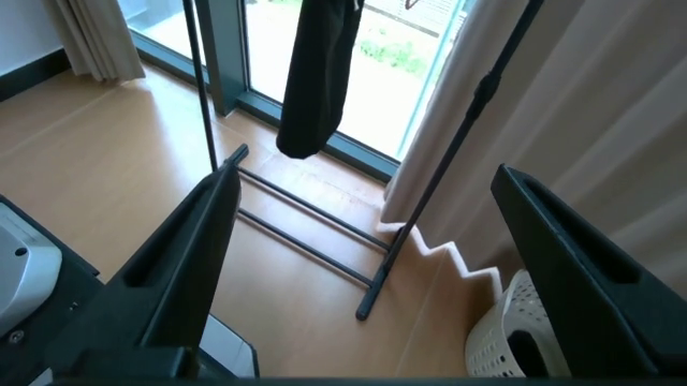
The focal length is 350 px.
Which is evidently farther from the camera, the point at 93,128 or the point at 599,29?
the point at 93,128

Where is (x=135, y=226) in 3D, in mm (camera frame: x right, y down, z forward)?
(-696, 112, 1155)

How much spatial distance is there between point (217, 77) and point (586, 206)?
1.33 metres

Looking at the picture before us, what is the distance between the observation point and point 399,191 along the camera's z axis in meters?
1.14

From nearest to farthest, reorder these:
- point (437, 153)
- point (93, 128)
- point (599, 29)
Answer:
point (599, 29) → point (437, 153) → point (93, 128)

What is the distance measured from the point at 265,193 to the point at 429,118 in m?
0.73

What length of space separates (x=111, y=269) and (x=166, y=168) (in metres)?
0.42

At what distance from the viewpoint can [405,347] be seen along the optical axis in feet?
3.65

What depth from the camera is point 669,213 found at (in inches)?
30.29

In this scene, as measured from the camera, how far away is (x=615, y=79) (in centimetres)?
66.2

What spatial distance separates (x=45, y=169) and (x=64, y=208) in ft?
0.67

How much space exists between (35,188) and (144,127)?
0.43 m

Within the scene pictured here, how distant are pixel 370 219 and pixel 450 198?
38.0 cm

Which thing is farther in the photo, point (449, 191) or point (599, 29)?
point (449, 191)

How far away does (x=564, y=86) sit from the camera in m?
0.71

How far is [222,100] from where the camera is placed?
1.49 metres

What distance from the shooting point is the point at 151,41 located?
5.551 ft

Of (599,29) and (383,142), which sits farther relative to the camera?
(383,142)

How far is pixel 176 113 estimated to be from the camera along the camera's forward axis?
149.6 centimetres

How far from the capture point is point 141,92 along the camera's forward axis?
1.53 metres

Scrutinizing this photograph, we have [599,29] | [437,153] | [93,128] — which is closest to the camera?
[599,29]

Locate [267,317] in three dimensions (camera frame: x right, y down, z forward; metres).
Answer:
(-0.239, 0.398, 1.103)

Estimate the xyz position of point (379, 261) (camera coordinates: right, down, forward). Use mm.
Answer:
(134, 244, 1253)
